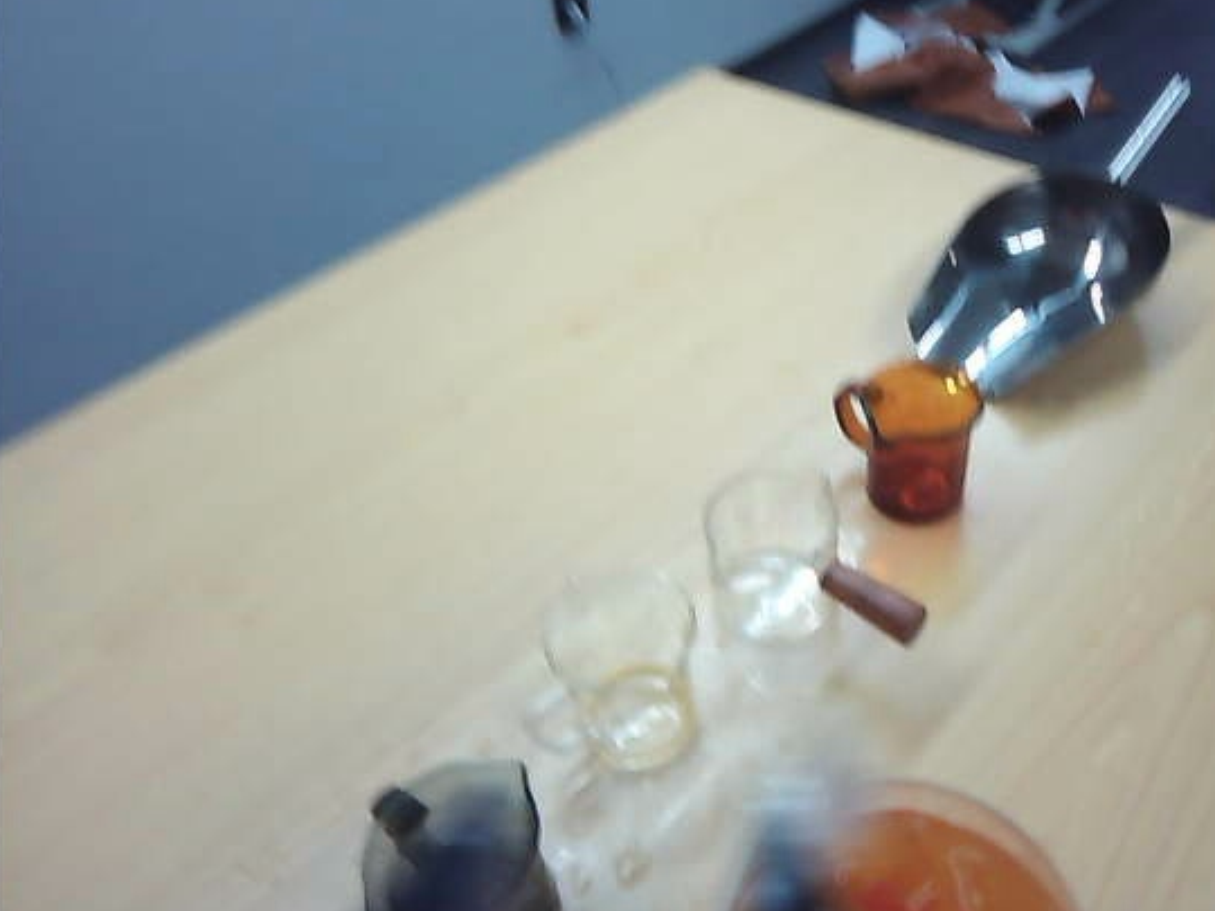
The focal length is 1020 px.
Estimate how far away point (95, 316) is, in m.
1.657
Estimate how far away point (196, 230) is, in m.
1.736
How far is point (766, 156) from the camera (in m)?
0.814
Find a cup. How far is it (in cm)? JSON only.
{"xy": [910, 415], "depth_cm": 49.9}
